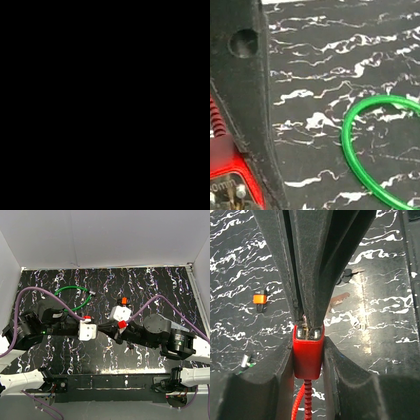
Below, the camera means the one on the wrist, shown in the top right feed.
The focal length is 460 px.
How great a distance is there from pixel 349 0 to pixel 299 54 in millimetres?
194

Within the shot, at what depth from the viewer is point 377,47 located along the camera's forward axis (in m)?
0.813

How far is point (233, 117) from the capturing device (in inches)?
5.38

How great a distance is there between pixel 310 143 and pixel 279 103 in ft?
0.253

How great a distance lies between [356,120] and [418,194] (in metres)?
0.137

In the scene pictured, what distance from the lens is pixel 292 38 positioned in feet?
2.519

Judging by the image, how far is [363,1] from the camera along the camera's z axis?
0.889 metres

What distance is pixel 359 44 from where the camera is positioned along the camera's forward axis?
803 millimetres

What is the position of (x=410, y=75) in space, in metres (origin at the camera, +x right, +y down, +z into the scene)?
(0.152, -0.046, 0.790)

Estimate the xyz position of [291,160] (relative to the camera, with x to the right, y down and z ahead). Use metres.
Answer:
(-0.032, 0.074, 0.606)

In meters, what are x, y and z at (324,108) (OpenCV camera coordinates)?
(0.011, 0.006, 0.686)

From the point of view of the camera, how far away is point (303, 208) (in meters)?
0.563

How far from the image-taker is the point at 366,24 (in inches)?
33.34

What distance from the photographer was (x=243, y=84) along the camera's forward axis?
0.428 ft

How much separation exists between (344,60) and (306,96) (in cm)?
11.4

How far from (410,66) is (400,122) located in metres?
0.134

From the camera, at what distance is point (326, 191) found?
0.591 m

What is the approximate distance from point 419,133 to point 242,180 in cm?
58.9
